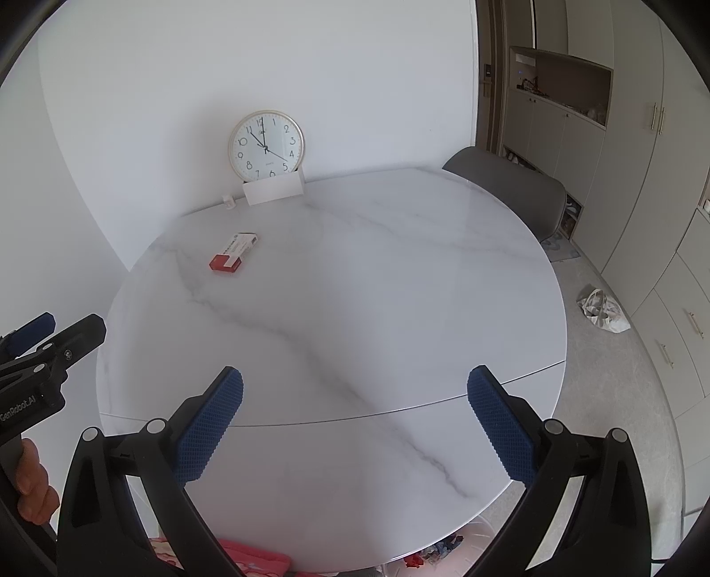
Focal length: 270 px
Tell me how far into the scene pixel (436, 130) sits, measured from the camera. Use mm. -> 822mm
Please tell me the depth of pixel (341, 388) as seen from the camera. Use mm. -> 417mm
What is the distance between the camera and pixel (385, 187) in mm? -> 810mm
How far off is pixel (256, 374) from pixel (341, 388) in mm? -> 156mm
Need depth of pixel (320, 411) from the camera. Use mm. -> 396mm
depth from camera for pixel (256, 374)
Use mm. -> 446mm
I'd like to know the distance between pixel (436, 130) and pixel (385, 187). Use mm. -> 317mm
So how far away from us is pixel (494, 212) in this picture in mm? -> 684mm
